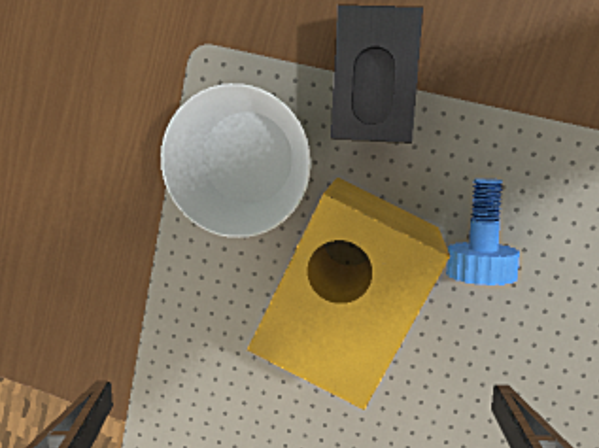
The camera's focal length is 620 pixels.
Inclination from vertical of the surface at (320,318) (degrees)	90 degrees
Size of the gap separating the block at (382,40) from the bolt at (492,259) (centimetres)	4.0 cm
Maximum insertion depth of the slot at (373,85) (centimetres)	1.3 cm
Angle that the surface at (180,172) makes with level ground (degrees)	67 degrees
